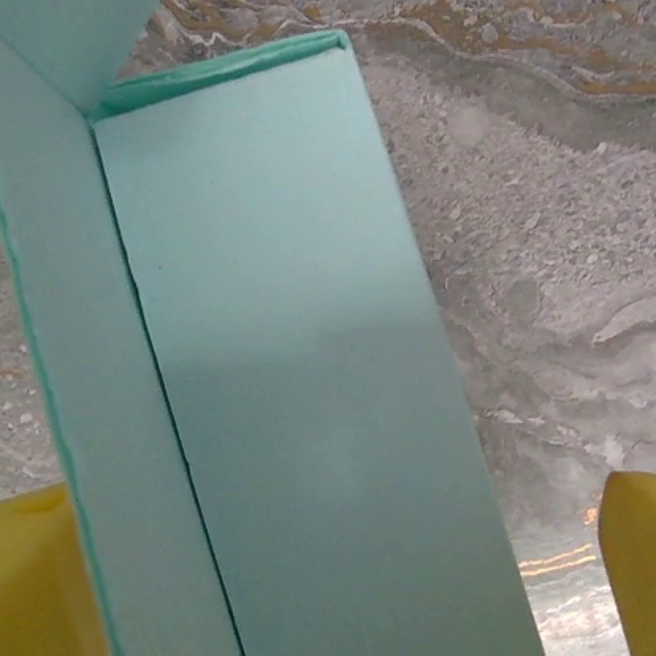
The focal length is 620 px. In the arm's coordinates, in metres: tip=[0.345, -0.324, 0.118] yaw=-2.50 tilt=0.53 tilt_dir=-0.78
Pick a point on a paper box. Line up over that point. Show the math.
Paper box: at (303, 373)
Going straight down, the gripper lands at: (365, 510)
Error right in the picture ≈ -0.007 m
Error up in the picture ≈ 0.022 m
Picture right, in the arm's axes = (cos(yaw), sin(yaw)) = (cos(-2.50), sin(-2.50)) = (-0.801, -0.598)
Picture up, in the arm's axes = (-sin(yaw), cos(yaw)) = (0.598, -0.801)
Move = error right * picture right + error up * picture up = -0.007 * (-0.801, -0.598) + 0.022 * (0.598, -0.801) = (0.019, -0.013) m
New position = tip + move = (0.345, -0.324) + (0.019, -0.013) = (0.364, -0.337) m
Distance to move = sqrt(0.019^2 + (-0.013)^2) = 0.023 m
Lined up already (within 0.02 m)? 0.023 >= 0.02, so no
